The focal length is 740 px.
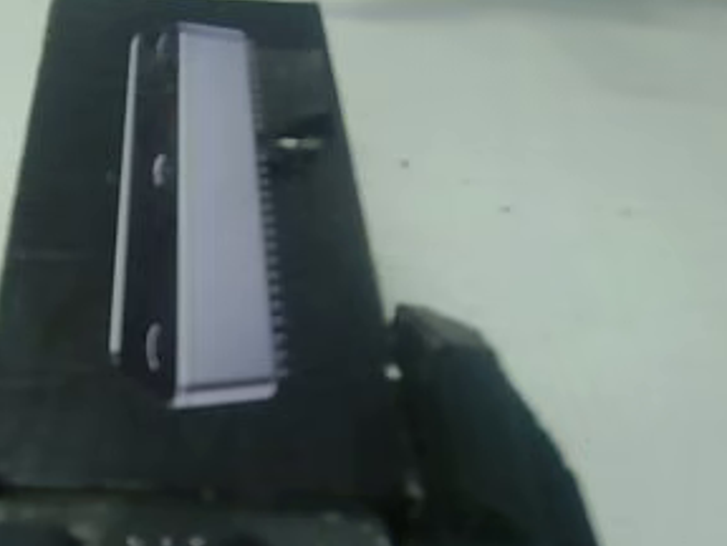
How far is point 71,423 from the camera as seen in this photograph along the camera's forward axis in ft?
0.268

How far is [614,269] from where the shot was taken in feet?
0.768

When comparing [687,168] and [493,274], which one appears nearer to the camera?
[493,274]

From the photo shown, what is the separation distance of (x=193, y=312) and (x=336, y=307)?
19mm

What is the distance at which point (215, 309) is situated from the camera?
9.7 centimetres

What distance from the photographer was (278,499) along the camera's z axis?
0.082m

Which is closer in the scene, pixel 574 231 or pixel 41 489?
pixel 41 489

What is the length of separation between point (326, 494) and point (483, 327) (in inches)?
5.03

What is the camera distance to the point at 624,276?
0.233 meters

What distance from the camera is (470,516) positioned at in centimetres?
7.5

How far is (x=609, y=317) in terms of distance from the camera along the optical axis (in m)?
0.221

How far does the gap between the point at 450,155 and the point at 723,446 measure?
109 mm

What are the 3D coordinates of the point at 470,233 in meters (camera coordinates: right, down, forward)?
(0.029, -0.010, 0.228)

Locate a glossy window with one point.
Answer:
[220,208]

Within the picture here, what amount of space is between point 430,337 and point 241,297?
0.082 ft

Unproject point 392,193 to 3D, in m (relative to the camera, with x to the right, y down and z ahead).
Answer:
(0.008, -0.022, 0.230)

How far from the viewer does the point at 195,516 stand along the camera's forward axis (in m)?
0.080

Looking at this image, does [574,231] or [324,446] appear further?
[574,231]
